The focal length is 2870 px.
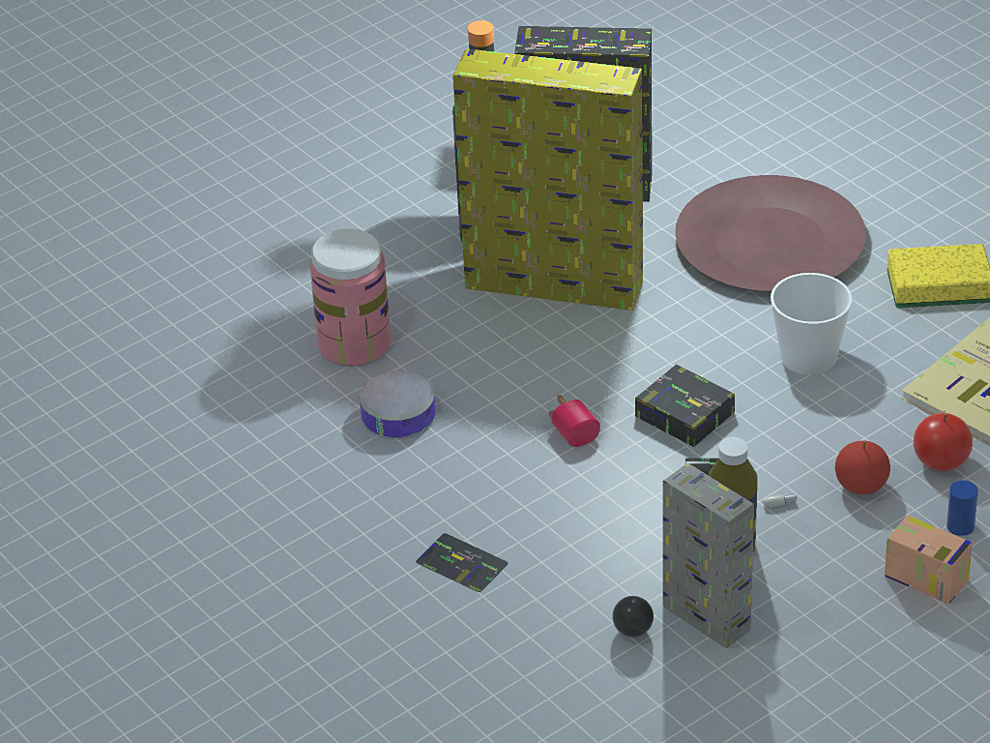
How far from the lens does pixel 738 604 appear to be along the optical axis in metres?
2.94

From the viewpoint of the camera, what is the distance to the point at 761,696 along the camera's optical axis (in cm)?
290.9

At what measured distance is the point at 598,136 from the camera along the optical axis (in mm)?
3236

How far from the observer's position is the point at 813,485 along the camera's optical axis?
3146 millimetres

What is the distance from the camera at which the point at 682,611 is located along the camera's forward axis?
9.806ft

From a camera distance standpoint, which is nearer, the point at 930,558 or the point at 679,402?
the point at 930,558

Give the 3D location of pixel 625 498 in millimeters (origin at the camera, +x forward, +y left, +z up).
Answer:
(3141, -142, -139)

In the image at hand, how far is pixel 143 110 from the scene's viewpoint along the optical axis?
3741 mm

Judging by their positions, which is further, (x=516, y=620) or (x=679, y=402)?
(x=679, y=402)

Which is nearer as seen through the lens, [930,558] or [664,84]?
[930,558]

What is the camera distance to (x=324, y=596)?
3.04m

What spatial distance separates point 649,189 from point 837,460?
1.835ft

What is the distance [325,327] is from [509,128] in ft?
1.03

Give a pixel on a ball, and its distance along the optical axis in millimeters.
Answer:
[632, 616], 2951 millimeters

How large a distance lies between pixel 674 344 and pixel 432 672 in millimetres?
583

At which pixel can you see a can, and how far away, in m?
(397,403), 3.223 m

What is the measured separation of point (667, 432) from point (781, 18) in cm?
85.3

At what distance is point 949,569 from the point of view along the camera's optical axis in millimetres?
2966

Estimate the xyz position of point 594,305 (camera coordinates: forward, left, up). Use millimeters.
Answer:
(3397, -117, 78)
